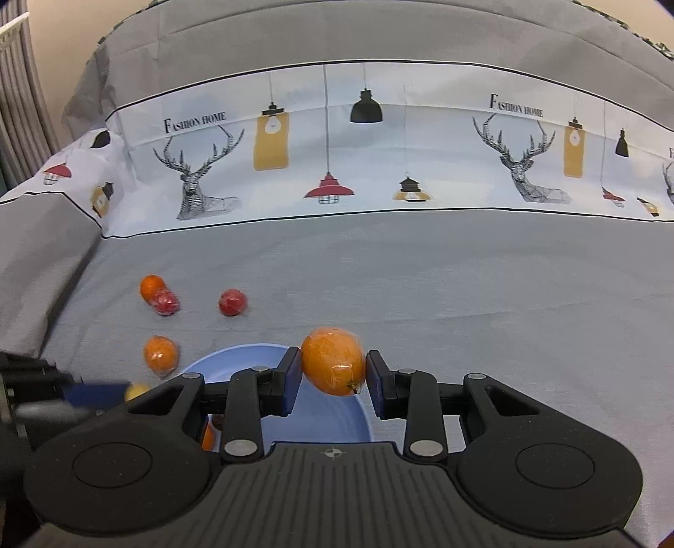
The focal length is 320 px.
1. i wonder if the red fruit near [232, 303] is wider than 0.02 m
Yes
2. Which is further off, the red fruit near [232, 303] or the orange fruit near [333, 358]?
The red fruit
